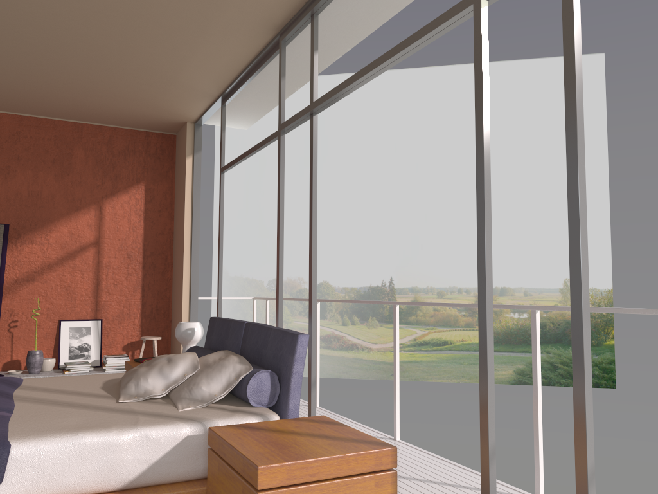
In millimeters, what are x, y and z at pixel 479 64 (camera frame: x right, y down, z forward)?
(625, -759, 2374)

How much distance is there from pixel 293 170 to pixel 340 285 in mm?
5311

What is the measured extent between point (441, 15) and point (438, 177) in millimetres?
20738

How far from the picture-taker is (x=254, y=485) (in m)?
1.93

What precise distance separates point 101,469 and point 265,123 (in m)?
23.3

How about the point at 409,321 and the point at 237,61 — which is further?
the point at 409,321

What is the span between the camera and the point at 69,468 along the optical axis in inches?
90.6

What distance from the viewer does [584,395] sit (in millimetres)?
1899

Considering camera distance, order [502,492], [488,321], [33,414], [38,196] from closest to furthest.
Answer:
[488,321] < [33,414] < [502,492] < [38,196]

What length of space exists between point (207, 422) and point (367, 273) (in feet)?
68.1

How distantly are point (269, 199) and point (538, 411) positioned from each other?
21.9 meters

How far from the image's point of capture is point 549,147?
72.5ft

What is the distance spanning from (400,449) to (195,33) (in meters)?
3.46

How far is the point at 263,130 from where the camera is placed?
2472cm

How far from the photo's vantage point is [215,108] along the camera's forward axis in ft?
20.3

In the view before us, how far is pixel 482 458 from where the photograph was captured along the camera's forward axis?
2263mm

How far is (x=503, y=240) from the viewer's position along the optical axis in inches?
873

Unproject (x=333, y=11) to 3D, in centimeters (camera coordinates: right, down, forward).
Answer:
(3, -169, 409)

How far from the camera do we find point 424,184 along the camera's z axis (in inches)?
907

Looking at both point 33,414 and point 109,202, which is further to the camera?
point 109,202

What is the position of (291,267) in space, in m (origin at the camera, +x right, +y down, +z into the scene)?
(-1.58, 0.85, 23.96)

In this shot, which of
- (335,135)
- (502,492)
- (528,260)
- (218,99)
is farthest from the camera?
(335,135)
